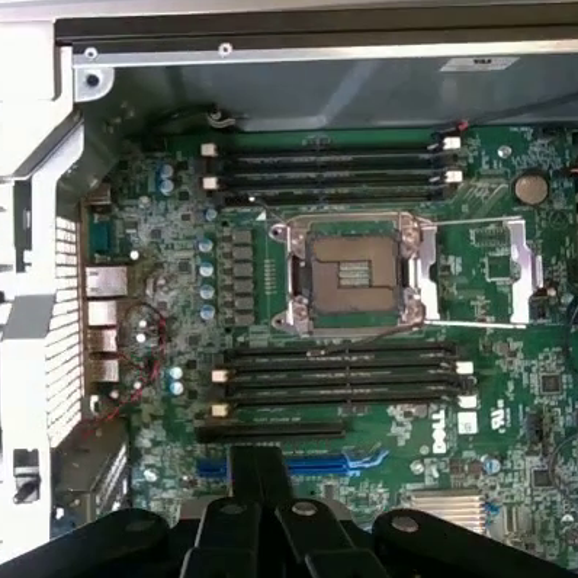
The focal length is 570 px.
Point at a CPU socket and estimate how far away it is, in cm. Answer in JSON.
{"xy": [359, 266], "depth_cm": 35.8}
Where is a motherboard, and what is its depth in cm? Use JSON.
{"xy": [343, 298], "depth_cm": 35.6}
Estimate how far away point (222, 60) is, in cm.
21.3
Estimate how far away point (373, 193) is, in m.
0.360
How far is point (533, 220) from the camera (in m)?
0.358
